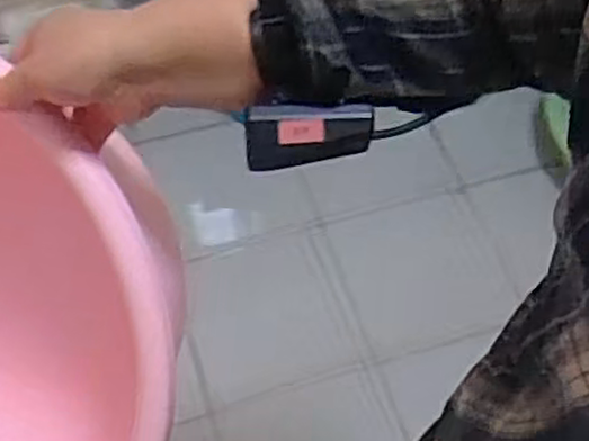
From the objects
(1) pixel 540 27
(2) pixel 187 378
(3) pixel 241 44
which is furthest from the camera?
(2) pixel 187 378

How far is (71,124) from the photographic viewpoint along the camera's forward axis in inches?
20.08

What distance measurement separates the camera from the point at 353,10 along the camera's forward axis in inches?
16.36

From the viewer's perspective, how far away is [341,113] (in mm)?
438

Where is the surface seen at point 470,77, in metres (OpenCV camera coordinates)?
(0.094, -0.077, 0.435)

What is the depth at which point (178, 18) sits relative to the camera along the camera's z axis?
44.1cm

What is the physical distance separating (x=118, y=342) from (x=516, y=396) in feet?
1.716

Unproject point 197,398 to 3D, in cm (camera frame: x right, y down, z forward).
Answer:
(-17.7, 32.6, 147.9)

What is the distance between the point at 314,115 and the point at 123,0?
1.475 metres

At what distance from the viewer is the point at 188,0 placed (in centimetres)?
44.1

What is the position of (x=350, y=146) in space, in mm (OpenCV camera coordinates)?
(31, -41, 452)

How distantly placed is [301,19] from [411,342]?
3.857 feet

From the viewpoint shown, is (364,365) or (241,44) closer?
(241,44)

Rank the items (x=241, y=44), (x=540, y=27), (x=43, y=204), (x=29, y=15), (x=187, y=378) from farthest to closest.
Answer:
(x=29, y=15)
(x=187, y=378)
(x=43, y=204)
(x=241, y=44)
(x=540, y=27)

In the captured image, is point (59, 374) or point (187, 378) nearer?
point (59, 374)

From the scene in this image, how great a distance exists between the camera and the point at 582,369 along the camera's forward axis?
28.9 cm

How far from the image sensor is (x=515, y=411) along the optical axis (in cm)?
42.3

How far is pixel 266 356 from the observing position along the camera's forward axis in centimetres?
148.9

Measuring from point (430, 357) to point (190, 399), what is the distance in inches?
17.95

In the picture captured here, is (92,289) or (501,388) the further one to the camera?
(92,289)

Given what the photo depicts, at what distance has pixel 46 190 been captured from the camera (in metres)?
0.790

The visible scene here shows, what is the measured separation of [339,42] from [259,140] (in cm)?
6.8

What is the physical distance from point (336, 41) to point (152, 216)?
24.9 cm
